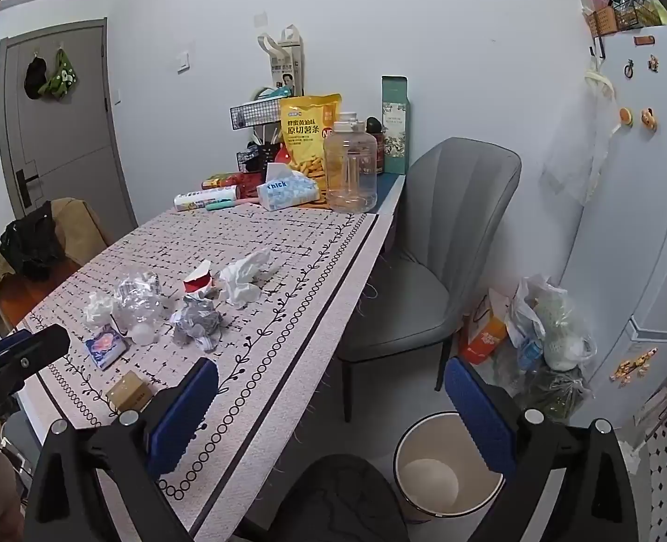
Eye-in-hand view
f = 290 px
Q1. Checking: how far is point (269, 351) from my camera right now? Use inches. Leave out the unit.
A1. 12.4

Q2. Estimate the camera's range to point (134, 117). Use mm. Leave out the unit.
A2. 1285

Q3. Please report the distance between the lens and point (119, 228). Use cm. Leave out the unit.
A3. 165.6

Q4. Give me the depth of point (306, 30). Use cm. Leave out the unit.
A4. 81.5

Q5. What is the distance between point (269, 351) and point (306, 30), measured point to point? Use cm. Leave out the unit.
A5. 113.7

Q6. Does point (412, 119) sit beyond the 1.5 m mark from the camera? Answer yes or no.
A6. no

